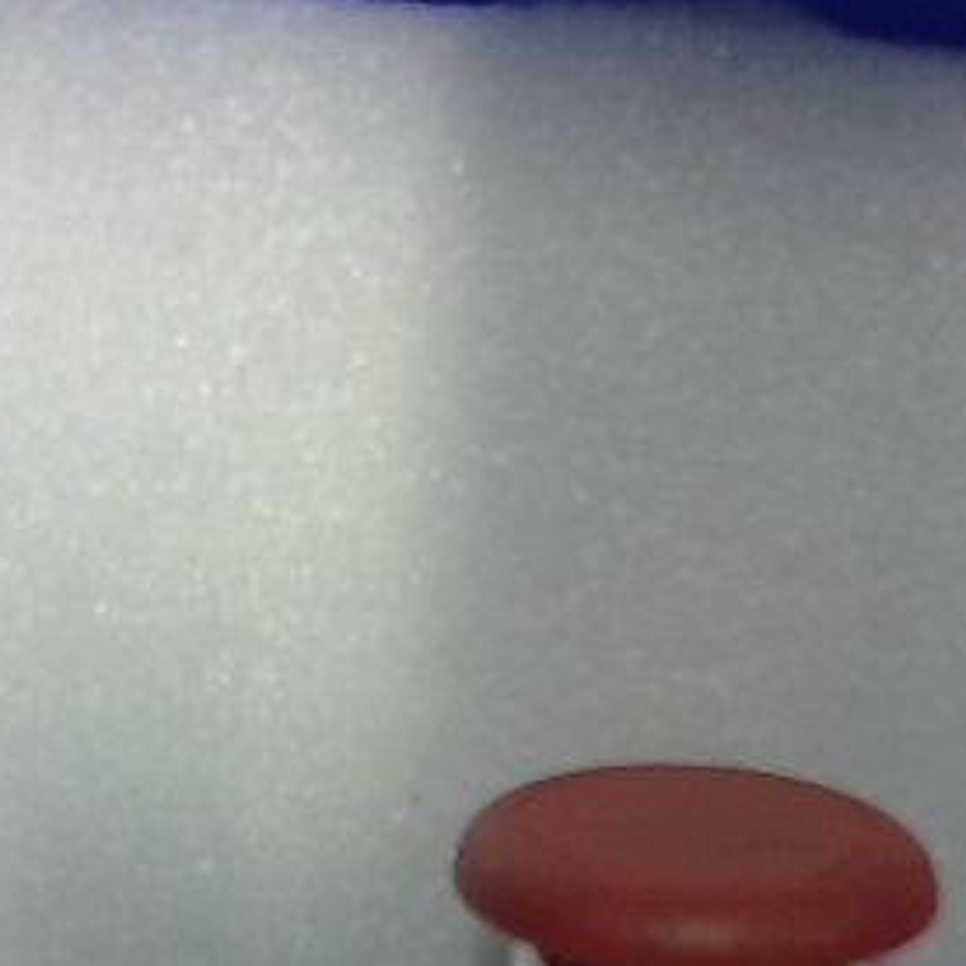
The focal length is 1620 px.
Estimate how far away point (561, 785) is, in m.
0.143
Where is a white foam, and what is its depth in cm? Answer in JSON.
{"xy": [323, 418], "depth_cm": 14.5}
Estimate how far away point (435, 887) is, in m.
0.154
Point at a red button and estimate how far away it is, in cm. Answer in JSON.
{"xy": [673, 880], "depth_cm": 12.2}
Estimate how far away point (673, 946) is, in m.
0.119
